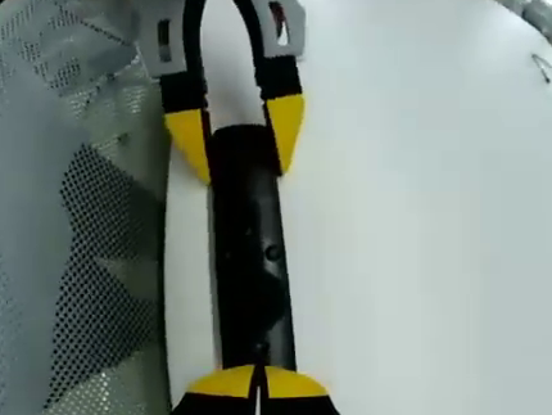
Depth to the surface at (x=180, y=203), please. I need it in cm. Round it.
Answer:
Approximately 16 centimetres.
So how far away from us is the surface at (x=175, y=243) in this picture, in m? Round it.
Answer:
Approximately 0.15 metres.
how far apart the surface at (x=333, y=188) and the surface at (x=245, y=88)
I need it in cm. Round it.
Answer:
Approximately 11 centimetres.
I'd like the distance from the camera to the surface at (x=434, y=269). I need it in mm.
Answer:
Approximately 147 millimetres.
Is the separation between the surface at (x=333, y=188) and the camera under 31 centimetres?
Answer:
Yep.
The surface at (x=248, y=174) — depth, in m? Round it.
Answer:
Approximately 0.15 metres.
